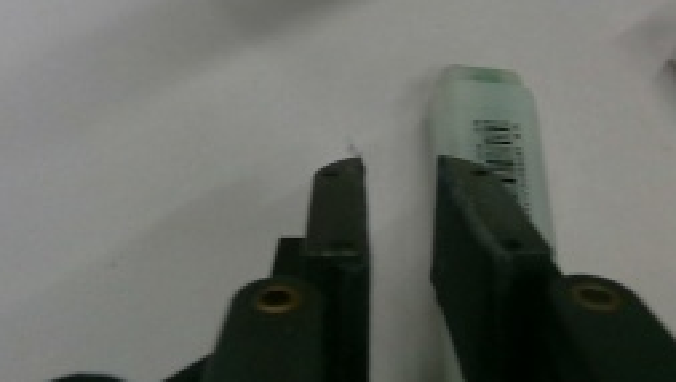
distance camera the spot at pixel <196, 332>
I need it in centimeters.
The camera sees the spot at pixel <196, 332> at a depth of 11.9 centimeters.
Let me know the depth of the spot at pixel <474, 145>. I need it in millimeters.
Measured from the camera, the spot at pixel <474, 145> is 129 millimeters away.
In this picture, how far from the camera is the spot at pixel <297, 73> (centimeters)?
Looking through the camera, the spot at pixel <297, 73> is about 14.6 centimeters away.
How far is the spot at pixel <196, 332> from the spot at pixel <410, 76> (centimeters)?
Straight-line distance, the spot at pixel <196, 332> to the spot at pixel <410, 76>: 8.1 centimeters.
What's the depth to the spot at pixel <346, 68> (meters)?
Measured from the camera, the spot at pixel <346, 68> is 0.149 meters away.
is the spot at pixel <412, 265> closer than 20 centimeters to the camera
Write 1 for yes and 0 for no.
1
